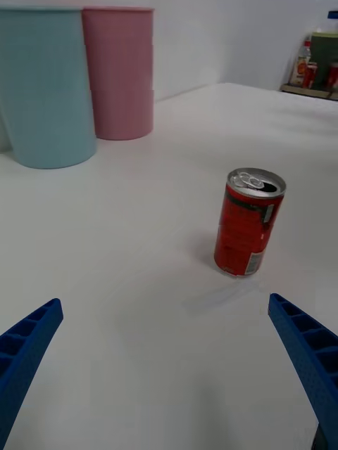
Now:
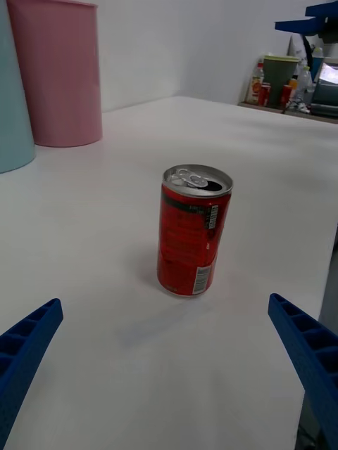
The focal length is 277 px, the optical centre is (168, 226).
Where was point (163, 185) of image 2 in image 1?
[228, 185]
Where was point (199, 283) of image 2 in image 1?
[251, 265]
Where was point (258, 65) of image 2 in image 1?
[305, 44]
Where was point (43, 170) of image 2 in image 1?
[106, 162]
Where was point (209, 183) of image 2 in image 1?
[265, 184]
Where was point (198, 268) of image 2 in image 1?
[252, 254]
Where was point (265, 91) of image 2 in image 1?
[310, 72]
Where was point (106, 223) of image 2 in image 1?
[167, 212]
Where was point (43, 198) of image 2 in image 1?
[110, 189]
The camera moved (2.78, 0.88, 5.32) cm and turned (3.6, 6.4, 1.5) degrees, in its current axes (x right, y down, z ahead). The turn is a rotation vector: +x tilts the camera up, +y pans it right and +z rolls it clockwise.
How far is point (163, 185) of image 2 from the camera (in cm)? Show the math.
Same point in image 1: (228, 185)
Lens distortion: small
With the camera's turn undone = (228, 185) rotated by (-3.6, -6.4, -1.5) degrees = (195, 202)
Shift in x = 195 - 163 = 32 px
Pixels from centre = 195 - 168 = 27 px
Depth = (focal length * move right - pixels from centre * move ahead) / shift = (277 * 2.78 - 27 * 5.32) / 32 = (770.06 - 143.64) / 32 = 626.42 / 32 = 19.6 cm
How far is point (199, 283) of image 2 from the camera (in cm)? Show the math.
Same point in image 1: (251, 265)
Lens distortion: small
With the camera's turn undone = (251, 265) rotated by (-3.6, -6.4, -1.5) degrees = (220, 280)
Shift in x = 220 - 199 = 21 px
Pixels from centre = 220 - 168 = 52 px
Depth = (focal length * move right - pixels from centre * move ahead) / shift = (277 * 2.78 - 52 * 5.32) / 21 = (770.06 - 276.64) / 21 = 493.42 / 21 = 23.5 cm
